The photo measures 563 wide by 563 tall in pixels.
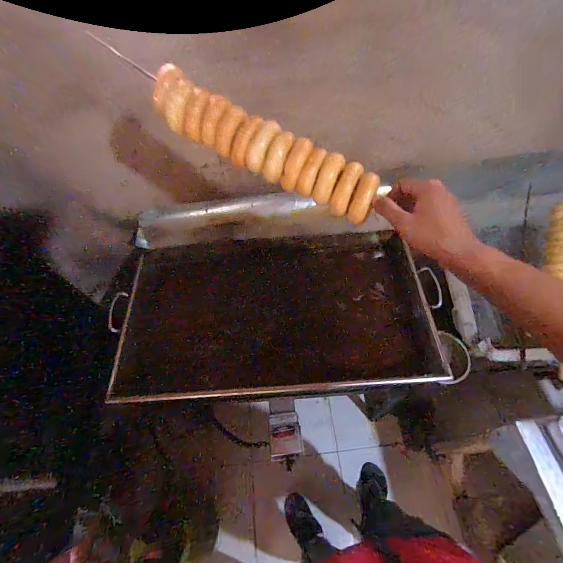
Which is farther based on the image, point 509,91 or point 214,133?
point 509,91

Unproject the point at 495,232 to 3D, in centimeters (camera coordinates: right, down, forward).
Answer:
(50.3, -11.5, 69.4)

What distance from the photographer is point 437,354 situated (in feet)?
2.483

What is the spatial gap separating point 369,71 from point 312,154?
471 mm

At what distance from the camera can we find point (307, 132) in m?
0.878

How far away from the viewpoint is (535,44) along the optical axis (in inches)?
18.41

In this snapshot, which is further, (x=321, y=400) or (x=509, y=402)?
(x=321, y=400)

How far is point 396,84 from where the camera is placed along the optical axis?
2.264 feet

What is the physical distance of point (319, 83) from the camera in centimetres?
77.8

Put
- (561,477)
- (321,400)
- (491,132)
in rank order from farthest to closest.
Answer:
1. (321,400)
2. (561,477)
3. (491,132)

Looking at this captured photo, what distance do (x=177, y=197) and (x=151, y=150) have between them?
143 millimetres

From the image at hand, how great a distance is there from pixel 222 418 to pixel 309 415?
2.292 feet

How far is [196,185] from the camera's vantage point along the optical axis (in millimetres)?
919

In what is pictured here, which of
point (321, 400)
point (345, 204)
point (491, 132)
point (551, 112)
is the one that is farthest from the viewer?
point (321, 400)

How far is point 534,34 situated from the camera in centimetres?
46.1

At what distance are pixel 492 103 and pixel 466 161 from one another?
0.121 m

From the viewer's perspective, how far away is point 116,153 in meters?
0.780

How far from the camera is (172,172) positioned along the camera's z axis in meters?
0.881

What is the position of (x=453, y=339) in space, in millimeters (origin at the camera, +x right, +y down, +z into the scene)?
(517, 176, 890)

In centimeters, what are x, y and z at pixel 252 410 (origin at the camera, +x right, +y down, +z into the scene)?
(-8.5, 37.9, 87.3)

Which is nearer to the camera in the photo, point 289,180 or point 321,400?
point 289,180

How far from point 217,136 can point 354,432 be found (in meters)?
1.427

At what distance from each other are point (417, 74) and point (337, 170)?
456 millimetres
